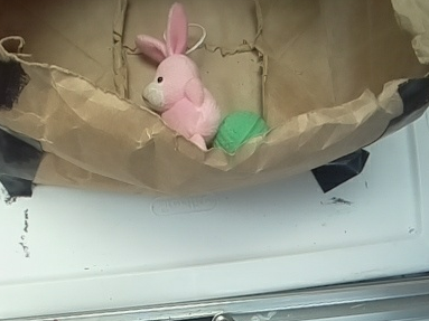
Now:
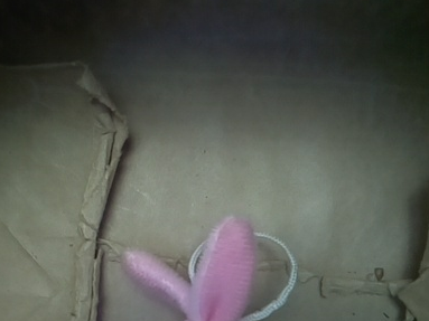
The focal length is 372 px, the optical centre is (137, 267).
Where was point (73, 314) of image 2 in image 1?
[115, 78]
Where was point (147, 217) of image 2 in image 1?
[141, 33]
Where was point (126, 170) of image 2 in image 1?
[129, 14]
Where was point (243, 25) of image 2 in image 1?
out of view
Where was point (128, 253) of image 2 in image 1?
[138, 36]
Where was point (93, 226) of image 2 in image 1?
[119, 35]
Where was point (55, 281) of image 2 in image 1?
[104, 66]
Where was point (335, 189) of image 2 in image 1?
[219, 11]
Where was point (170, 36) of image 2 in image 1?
out of view
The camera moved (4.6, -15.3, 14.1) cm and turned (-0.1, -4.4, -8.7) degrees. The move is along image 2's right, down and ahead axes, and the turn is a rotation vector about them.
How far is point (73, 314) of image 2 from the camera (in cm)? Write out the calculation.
Match in image 1: (115, 78)
Lens distortion: too large to triangulate
Estimated depth: about 12.3 cm
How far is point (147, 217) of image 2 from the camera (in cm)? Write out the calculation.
Match in image 1: (141, 33)
Lens distortion: too large to triangulate
Estimated depth: about 12.1 cm
